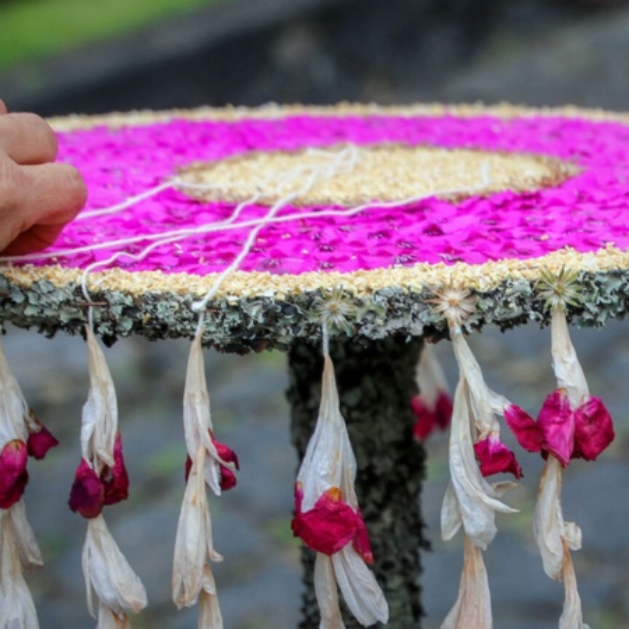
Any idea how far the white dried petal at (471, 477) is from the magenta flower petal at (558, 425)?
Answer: 35mm
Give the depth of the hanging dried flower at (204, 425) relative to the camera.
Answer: 634mm
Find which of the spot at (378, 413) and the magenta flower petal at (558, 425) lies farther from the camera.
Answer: the spot at (378, 413)
